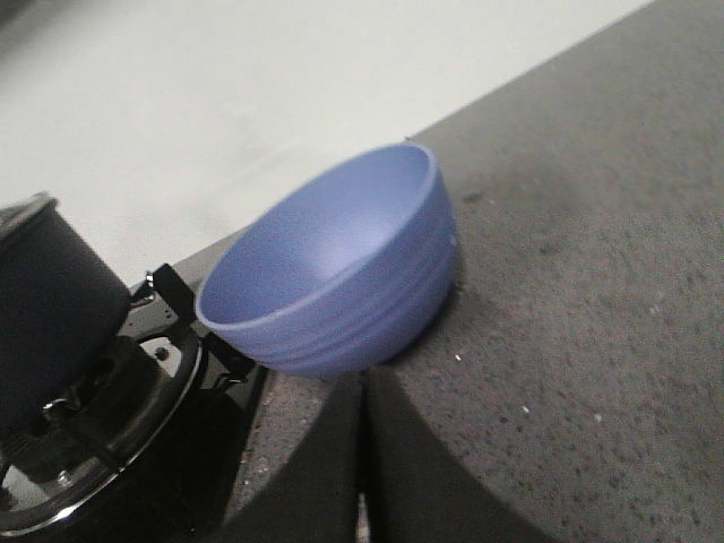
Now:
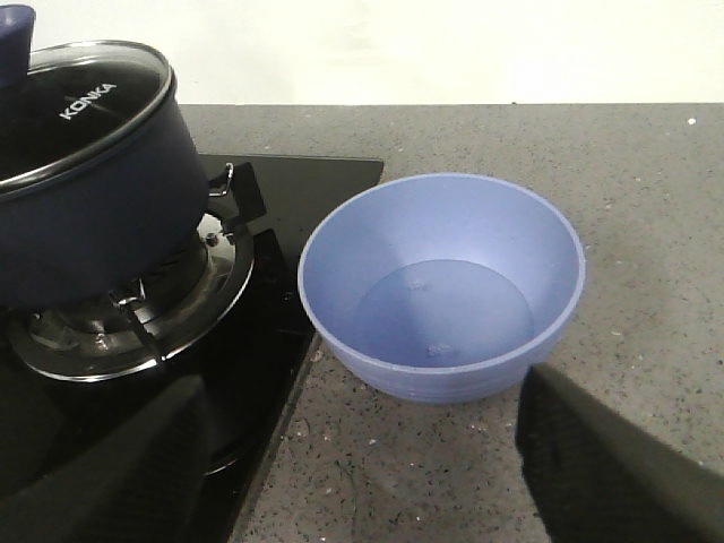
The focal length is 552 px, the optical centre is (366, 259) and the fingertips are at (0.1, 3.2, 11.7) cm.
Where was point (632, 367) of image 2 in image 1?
[559, 252]
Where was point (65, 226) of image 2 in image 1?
out of view
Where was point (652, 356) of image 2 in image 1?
[575, 236]
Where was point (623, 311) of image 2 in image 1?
[537, 217]
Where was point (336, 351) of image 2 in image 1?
[239, 342]
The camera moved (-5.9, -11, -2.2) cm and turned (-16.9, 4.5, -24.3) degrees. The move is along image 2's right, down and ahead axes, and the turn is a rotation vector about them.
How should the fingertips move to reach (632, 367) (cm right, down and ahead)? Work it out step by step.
In image 1: (559, 252)
Lens distortion: small
Without the rotation = (559, 252) rotated by (16.9, -4.5, 24.3) degrees = (537, 164)
Parallax in y = 164 − 367 = -203 px
Pixels from centre = 164 − 259 = -95 px
Depth = (focal length × move down − pixels from centre × move ahead) ÷ parallax = (552 × (-11) − (-95) × (-2.2)) ÷ (-203) = (-6072 − 209) ÷ (-203) = -6281 ÷ (-203) = 30.9 cm
Right of the camera ≈ 14.8 cm
Down from the camera ≈ 5.9 cm
From the fingertips = (right, down, depth) − fingertips = (14.8, 5.9, 30.9) − (0.1, 3.2, 11.7) = (14.7, 2.7, 19.2) cm
Between the fingers? no
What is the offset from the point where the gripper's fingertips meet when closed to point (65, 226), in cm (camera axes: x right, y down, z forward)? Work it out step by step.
In image 1: out of view, so can't triangulate
Estimated depth ≈ 28.2 cm
Right of the camera ≈ -15.2 cm
Down from the camera ≈ -1.7 cm
From the fingertips = (right, down, depth) − fingertips = (-15.2, -1.7, 28.2) − (0.1, 3.2, 11.7) = (-15.3, -4.9, 16.5) cm
Between the fingers? no
